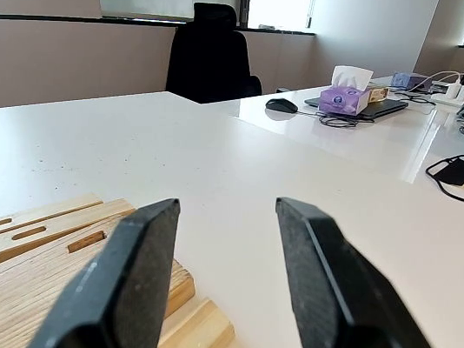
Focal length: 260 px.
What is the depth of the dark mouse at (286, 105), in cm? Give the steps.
True size ≈ 9.1 cm
Endpoints: (268, 102), (297, 107)
Apparent size = √((297 − 268)² + (107 − 102)²) = 29 px
Depth = focal length × true size ÷ apparent size = 260 × 9.1 ÷ 29 = 81.6 cm
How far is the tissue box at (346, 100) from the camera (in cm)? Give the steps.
True size ≈ 13.5 cm
Endpoints: (320, 99), (368, 102)
Apparent size = √((368 − 320)² + (102 − 99)²) = 48 px
Depth = focal length × true size ÷ apparent size = 260 × 13.5 ÷ 48 = 73.1 cm
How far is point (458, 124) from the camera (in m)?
0.789
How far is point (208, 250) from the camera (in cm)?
29.9
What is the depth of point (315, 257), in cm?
6.5
